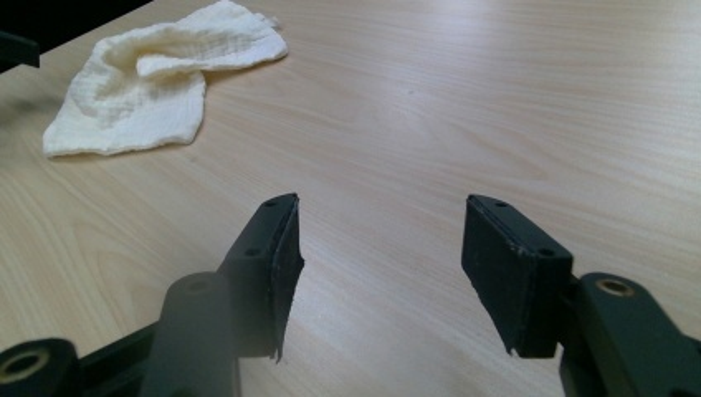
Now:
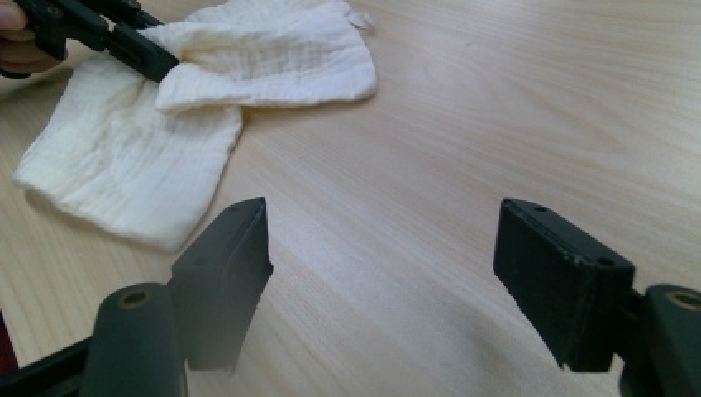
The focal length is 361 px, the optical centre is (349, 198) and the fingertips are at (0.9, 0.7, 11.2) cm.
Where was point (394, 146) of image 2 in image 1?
[347, 186]
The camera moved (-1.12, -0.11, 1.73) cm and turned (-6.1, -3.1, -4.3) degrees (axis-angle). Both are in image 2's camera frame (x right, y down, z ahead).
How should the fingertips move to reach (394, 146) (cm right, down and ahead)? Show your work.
In image 1: (347, 186)
Lens distortion: small
Corrected for the turn = (347, 186) rotated by (6.1, 3.1, 4.3) degrees = (369, 148)
Disparity in x = 369 - 394 = -25 px
Pixels from centre = 369 - 349 = 20 px
Depth = (focal length * move right - pixels from centre * move ahead) / disparity = (361 * (-1.12) - 20 * 1.73) / (-25) = (-404.32 - 34.6) / (-25) = -438.92 / (-25) = 17.6 cm
Right of the camera = (x - centre x) * depth / focal length = (394 - 349) * 17.6 / 361 = 2.2 cm
Down from the camera = (y - centre y) * depth / focal length = (146 - 198) * 17.6 / 361 = -2.5 cm
Offset = (right, down, depth) - fingertips = (2.2, -2.5, 17.6) - (0.9, 0.7, 11.2) = (1.3, -3.2, 6.4) cm
If I closed now, would that point be between the fingertips? no
